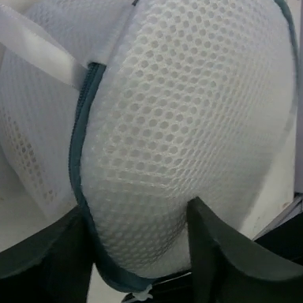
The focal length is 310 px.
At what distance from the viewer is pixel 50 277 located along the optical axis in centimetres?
7.6

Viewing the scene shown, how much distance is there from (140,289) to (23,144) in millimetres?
98

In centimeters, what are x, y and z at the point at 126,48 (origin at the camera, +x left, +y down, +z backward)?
(0.8, -3.4, -10.2)

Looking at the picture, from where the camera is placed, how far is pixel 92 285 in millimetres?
282

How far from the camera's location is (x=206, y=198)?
14.3 cm

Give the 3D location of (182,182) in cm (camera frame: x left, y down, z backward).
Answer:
(-1.3, 1.3, -12.4)

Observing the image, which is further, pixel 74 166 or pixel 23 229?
pixel 23 229

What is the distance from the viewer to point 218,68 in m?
0.121

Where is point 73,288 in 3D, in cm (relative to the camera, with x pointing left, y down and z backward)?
(2.4, 4.2, -9.6)

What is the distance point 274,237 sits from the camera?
5.63 inches

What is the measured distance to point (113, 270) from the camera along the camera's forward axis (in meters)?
0.128

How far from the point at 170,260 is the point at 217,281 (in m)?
0.069

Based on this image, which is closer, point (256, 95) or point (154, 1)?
point (154, 1)

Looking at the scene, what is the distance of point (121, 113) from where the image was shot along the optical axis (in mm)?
105

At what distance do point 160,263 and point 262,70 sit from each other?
0.330ft

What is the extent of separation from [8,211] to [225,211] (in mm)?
148

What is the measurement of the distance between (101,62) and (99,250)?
0.233ft

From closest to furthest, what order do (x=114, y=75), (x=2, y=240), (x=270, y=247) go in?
1. (x=114, y=75)
2. (x=270, y=247)
3. (x=2, y=240)

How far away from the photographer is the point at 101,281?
0.948 ft

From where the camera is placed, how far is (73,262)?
96mm

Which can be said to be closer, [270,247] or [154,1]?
[154,1]

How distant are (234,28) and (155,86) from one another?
0.141 feet

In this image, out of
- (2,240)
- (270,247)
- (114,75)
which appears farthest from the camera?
(2,240)
